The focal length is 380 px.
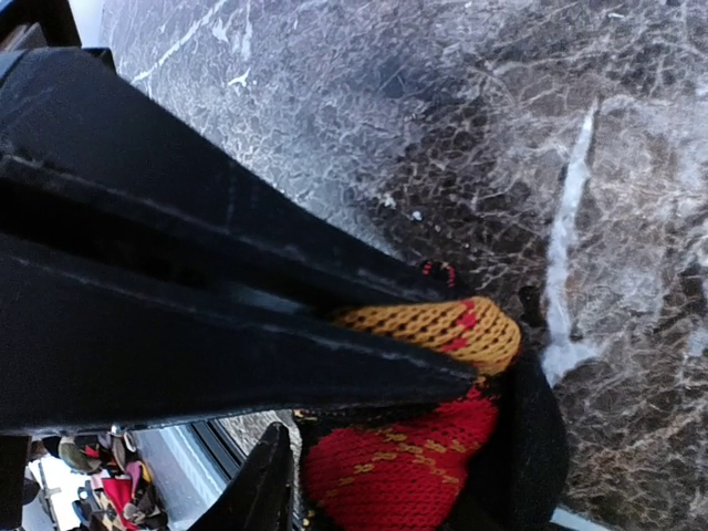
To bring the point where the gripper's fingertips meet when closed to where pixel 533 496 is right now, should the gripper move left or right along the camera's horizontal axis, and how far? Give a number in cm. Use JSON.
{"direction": "right", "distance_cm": 3.2}

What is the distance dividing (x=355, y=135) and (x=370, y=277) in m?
0.06

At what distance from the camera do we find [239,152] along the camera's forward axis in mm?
139

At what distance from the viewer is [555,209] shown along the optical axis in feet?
0.21

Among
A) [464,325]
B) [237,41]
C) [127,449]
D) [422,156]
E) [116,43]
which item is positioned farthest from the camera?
[127,449]

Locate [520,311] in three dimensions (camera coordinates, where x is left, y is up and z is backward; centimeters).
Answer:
(-3.6, -0.9, -7.1)

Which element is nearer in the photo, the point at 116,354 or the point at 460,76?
the point at 116,354

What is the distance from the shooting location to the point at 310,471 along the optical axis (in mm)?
64

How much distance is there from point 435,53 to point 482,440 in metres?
0.08

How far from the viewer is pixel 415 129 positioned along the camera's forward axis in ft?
0.27

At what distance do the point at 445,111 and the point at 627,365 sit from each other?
0.06m

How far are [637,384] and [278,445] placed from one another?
7.8 cm

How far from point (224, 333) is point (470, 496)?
2.15 inches

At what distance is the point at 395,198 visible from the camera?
0.09 metres

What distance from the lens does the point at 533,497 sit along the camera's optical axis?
0.05 meters

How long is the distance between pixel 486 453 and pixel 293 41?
4.95 inches

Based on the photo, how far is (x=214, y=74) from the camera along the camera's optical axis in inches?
5.86

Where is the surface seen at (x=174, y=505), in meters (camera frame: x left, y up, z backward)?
(0.211, -0.299, -0.376)

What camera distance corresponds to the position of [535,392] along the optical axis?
61mm

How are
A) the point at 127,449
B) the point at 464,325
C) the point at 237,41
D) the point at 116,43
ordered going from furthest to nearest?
the point at 127,449
the point at 116,43
the point at 237,41
the point at 464,325

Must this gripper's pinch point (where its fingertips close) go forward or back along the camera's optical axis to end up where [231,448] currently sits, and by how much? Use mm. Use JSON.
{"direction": "forward", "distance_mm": 100}

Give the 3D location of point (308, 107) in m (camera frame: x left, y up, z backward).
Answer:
(0.011, 0.048, -0.108)

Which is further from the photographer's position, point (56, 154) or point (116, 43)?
point (116, 43)

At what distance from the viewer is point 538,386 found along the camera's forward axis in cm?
6.2

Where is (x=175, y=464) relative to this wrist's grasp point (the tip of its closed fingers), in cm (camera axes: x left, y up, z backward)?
(16.1, -13.8, -21.1)

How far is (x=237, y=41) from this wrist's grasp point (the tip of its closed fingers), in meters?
0.15
